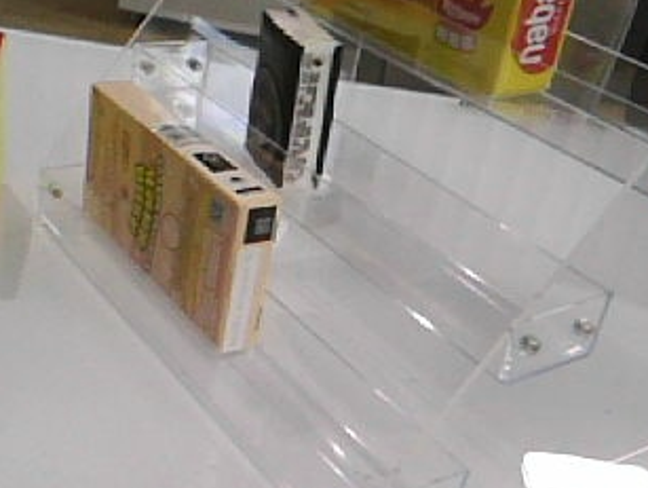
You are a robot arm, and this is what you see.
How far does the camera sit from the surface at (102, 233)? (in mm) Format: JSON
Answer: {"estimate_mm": 585}
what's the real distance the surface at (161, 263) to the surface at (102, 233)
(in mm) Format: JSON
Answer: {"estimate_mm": 69}
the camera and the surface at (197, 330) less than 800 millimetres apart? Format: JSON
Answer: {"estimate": true}
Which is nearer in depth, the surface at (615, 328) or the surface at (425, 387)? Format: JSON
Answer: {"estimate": "surface at (425, 387)"}
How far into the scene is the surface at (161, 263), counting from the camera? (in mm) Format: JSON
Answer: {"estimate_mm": 532}
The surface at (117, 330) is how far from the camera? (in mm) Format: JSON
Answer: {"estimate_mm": 514}
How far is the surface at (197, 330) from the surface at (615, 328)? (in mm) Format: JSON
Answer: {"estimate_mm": 249}
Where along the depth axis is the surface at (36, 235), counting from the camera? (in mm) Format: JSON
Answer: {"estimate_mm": 585}
